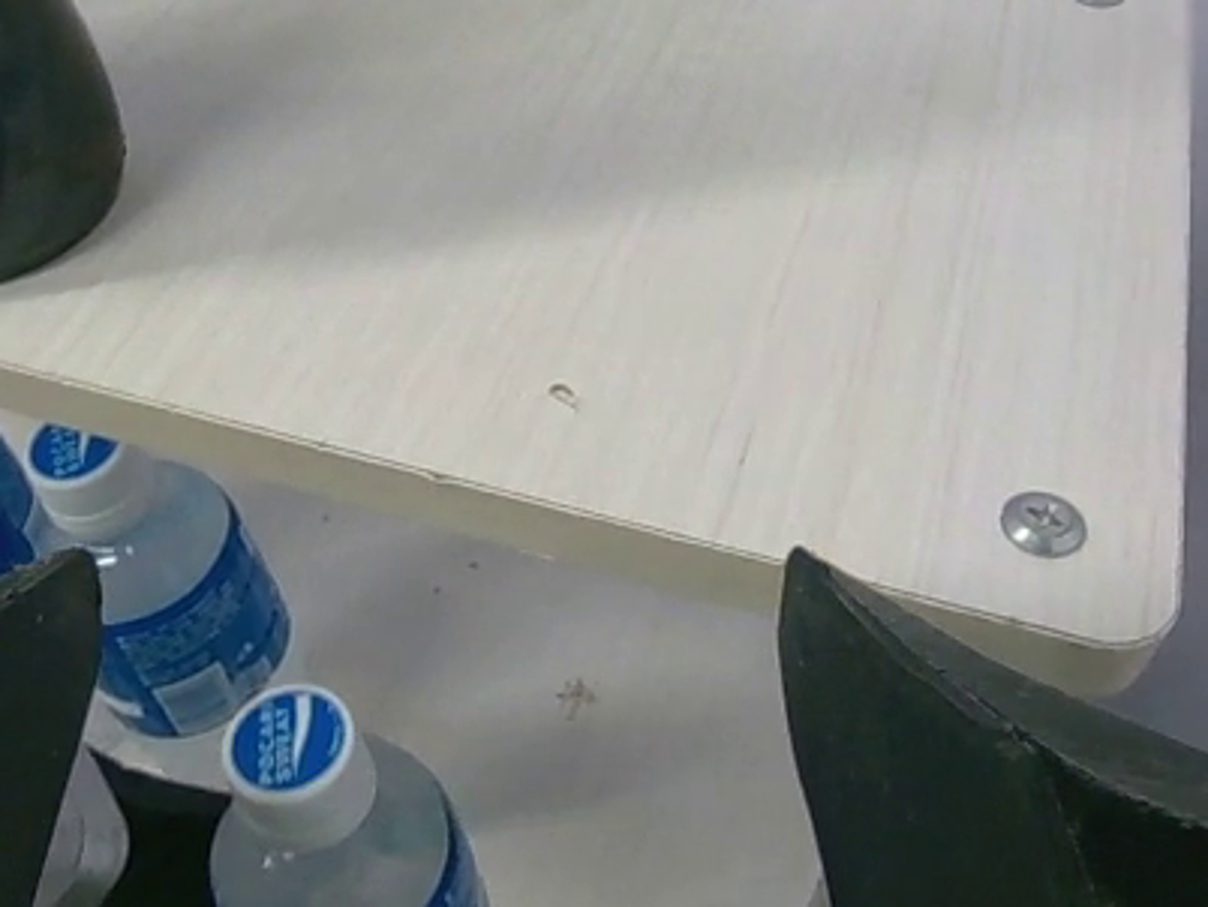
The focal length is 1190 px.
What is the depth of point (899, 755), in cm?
10.4
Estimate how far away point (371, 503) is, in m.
0.204
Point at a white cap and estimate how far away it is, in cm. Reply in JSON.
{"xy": [302, 773], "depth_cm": 24.6}
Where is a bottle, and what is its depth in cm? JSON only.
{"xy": [347, 893], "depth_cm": 25.9}
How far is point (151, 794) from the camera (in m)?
0.289
